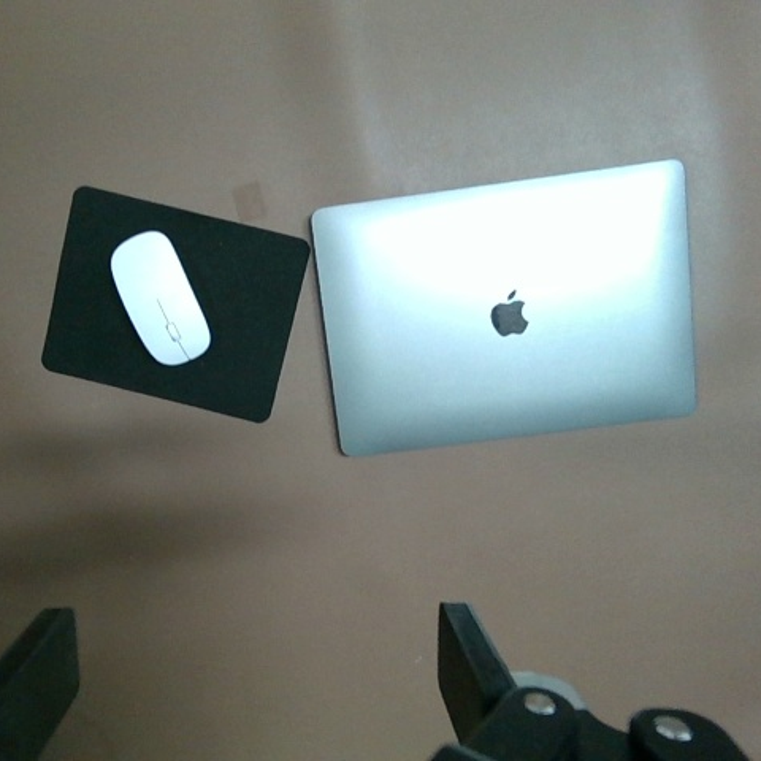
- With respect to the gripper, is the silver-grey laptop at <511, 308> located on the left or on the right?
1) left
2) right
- 2)
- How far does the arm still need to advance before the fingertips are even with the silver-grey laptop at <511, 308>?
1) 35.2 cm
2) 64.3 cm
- 1)
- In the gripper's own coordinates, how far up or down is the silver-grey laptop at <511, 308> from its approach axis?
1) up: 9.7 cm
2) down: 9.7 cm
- 1)
